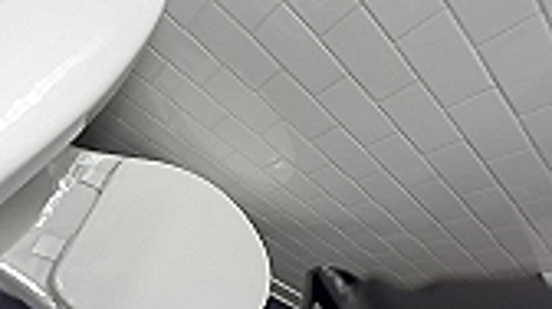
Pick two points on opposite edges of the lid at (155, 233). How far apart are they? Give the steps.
Actual size ~ 37.6 cm
Opposite edges: (80, 233), (254, 233)
Size in pixels = 254 - 80 = 174 px
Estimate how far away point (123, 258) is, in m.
0.53
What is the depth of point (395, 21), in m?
0.40
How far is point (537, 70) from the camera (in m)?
0.41
